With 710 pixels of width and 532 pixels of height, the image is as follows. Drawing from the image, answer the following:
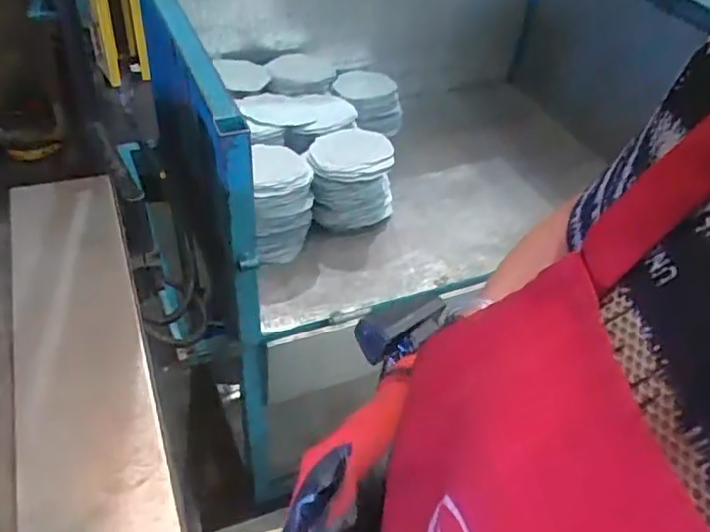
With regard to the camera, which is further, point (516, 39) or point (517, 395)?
point (516, 39)

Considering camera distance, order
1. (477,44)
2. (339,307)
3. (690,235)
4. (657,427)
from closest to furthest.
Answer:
(657,427) < (690,235) < (339,307) < (477,44)

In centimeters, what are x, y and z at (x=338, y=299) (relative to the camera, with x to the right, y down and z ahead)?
(-3.0, 5.8, 109.8)

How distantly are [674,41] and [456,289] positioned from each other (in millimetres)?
864

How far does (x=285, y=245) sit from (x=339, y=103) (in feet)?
1.028

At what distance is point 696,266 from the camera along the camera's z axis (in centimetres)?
22.3

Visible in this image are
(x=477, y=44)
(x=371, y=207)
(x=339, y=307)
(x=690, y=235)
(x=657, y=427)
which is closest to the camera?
(x=657, y=427)

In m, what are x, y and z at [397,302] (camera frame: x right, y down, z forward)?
(0.075, 0.064, 1.119)

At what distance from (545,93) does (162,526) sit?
4.159ft

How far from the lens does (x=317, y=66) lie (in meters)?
1.307

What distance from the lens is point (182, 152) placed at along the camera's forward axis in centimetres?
137.7

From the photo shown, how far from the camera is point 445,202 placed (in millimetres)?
1276

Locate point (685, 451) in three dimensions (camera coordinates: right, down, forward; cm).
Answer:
(10.0, 5.6, 19.4)

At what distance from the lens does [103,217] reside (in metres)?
0.707

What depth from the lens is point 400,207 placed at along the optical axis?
48.31 inches

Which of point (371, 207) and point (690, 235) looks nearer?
point (690, 235)

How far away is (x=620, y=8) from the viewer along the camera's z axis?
55.50 inches

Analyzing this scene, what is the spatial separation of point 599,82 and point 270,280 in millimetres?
899

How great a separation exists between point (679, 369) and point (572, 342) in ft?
0.128

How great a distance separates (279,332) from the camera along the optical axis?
1042 mm

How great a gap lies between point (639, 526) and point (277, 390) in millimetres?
1013

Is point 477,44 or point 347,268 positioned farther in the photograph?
point 477,44

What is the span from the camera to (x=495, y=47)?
1.497 metres
